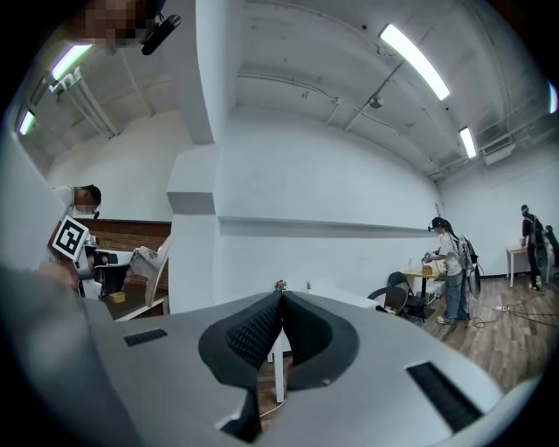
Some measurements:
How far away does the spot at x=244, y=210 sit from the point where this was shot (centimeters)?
Its depth is about 118.6 cm.
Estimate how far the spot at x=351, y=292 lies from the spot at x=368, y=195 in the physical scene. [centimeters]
About 129.6 cm, straight-line.
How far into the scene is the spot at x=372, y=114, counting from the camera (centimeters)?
Roughly 139.4 cm from the viewpoint.
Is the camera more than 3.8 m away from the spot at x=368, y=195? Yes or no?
No.
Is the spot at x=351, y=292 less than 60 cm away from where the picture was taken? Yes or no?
No.
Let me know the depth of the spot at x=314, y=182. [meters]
It's roughly 1.429 m from the lens.
